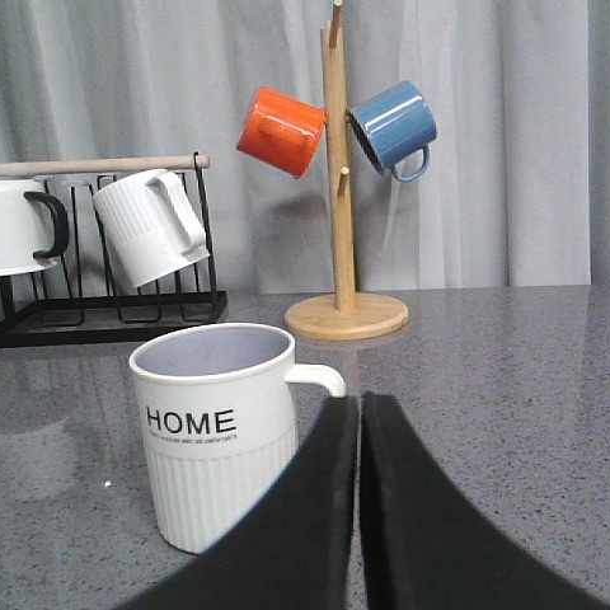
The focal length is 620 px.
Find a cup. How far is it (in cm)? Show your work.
Position in the image: (212, 381)
Edge pixels: (150, 483), (275, 328)
Span in pixels = sqrt((275 - 150)**2 + (483 - 328)**2) = 199 px
Actual span ~ 10.0 cm
Depth = focal length * actual span / span in pixels = 620 * 10.0 / 199 = 31.2 cm
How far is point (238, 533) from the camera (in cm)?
7.0
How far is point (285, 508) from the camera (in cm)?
7.5
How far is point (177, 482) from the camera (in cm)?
30.2
